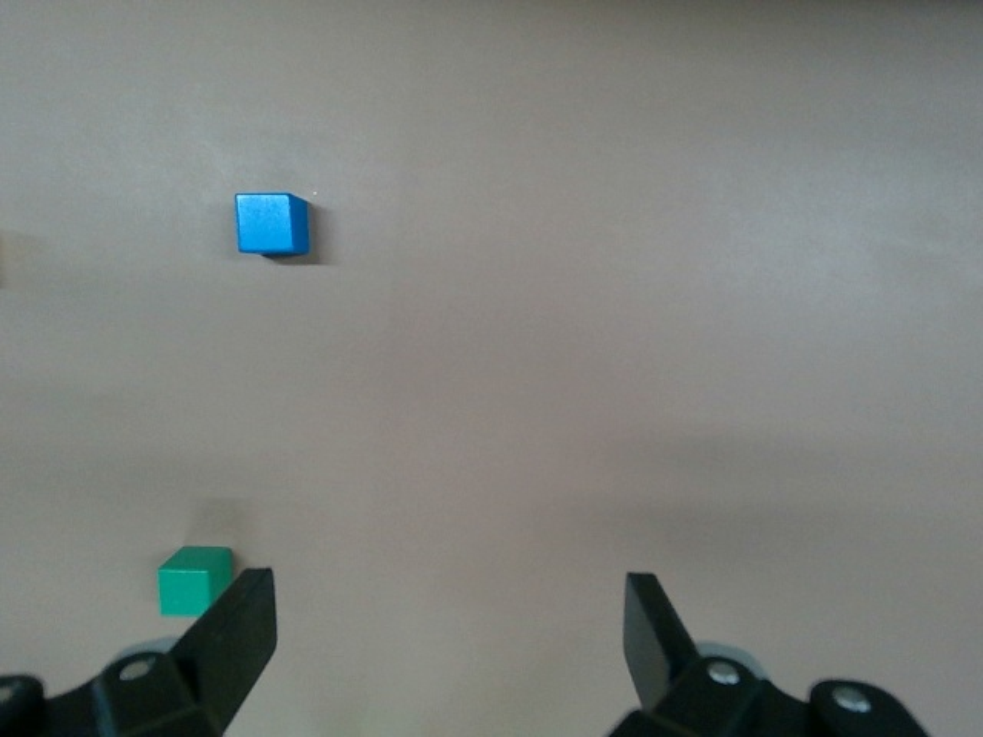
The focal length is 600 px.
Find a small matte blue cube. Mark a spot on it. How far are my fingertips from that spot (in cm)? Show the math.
Where the fingertips would meet: pixel (456, 587), depth ≈ 16.4 cm
Small matte blue cube: pixel (271, 218), depth ≈ 51.0 cm
Forward = object depth - fingertip depth = 51.0 - 16.4 = 34.6 cm
Right of the fingertips ≈ -18.3 cm
Down from the fingertips ≈ -19.1 cm
Total distance = sqrt(forward^2 + right^2 + down^2) = sqrt(34.6^2 + (-18.3)^2 + (-19.1)^2) = 43.6 cm
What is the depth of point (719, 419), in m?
0.60
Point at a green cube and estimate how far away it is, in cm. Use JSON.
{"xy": [195, 575], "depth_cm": 55.9}
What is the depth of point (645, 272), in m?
0.57
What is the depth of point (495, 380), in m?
0.59
